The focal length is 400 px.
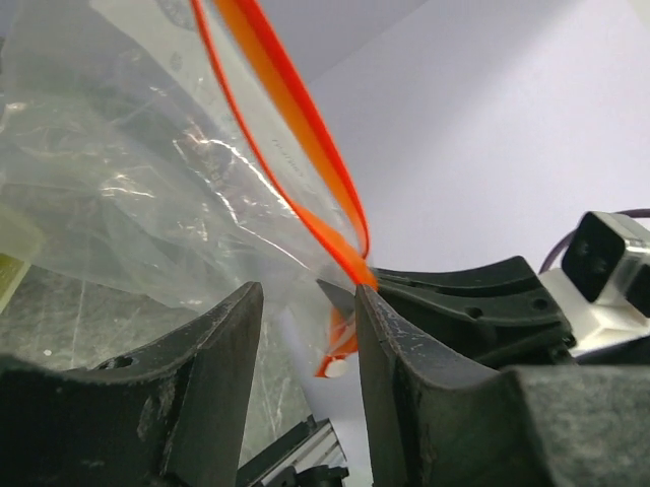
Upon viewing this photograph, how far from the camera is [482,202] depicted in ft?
2.49

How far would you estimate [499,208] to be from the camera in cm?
74.7

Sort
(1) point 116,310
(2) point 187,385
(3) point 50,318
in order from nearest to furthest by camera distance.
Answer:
(2) point 187,385, (3) point 50,318, (1) point 116,310

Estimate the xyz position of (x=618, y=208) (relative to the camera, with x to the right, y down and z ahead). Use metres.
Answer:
(0.500, -0.064, 0.668)

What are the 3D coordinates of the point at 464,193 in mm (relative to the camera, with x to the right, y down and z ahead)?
(274, -103, 774)

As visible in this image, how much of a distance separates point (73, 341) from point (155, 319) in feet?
0.42

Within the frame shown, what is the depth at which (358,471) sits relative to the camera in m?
0.83

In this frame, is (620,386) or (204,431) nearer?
(620,386)

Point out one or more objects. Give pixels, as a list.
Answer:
- bag film [123, 183]

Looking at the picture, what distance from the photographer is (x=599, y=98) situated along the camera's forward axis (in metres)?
0.69

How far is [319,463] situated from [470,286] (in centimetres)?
67.2

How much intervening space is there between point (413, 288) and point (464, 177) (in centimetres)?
63.0

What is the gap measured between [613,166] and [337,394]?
0.68 metres

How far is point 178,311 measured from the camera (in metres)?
0.62

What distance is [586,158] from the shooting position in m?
0.69

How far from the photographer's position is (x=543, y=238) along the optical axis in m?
0.71

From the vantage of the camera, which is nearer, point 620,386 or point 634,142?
point 620,386

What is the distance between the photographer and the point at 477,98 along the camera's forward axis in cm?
77.3
